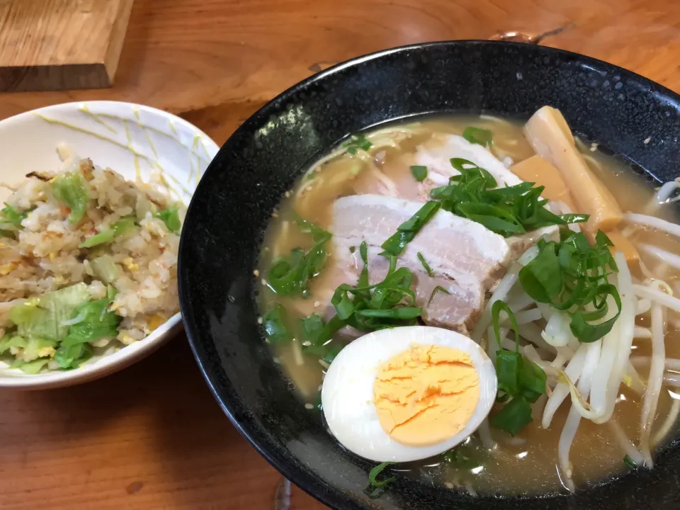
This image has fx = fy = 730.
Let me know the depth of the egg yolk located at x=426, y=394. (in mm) 219 mm.
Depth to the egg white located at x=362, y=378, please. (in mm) 224 mm.
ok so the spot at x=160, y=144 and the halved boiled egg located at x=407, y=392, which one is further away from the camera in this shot The spot at x=160, y=144.
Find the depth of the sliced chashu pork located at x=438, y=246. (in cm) 25.6 cm.
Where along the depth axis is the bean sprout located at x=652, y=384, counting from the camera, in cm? 24.0 cm.
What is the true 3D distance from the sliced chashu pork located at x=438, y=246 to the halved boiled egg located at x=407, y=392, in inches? 2.3 in.
